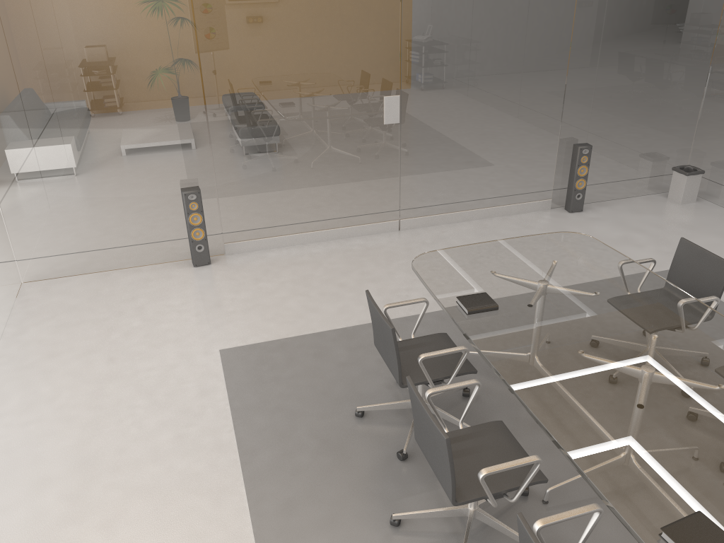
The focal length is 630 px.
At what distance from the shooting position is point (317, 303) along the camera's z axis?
4961 millimetres

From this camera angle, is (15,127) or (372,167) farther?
(372,167)

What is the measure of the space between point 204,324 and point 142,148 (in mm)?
1624

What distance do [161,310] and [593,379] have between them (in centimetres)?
335

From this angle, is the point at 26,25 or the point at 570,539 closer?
the point at 570,539

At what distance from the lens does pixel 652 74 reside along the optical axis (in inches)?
249

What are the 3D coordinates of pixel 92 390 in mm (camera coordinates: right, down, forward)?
(-1725, 764, 4020)

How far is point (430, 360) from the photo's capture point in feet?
11.5

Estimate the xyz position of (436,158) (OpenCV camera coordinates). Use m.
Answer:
(0.72, -1.08, 6.01)

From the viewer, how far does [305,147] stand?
18.3ft

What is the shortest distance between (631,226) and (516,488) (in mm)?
4295

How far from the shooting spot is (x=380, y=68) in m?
5.48

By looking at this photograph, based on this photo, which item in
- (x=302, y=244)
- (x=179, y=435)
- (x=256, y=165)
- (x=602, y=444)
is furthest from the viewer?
(x=302, y=244)

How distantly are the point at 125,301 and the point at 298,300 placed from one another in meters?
1.40

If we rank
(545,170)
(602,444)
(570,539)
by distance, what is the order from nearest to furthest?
(602,444) → (570,539) → (545,170)

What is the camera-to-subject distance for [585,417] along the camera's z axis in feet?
8.59

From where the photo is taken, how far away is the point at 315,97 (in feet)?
17.8

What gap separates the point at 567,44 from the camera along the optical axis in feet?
19.4

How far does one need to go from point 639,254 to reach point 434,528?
3689mm

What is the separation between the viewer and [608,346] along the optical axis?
10.1 feet

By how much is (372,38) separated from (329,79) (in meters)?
0.50

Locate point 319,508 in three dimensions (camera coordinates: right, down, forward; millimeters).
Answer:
(-213, 1182, 3125)

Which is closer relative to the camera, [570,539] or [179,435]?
[570,539]
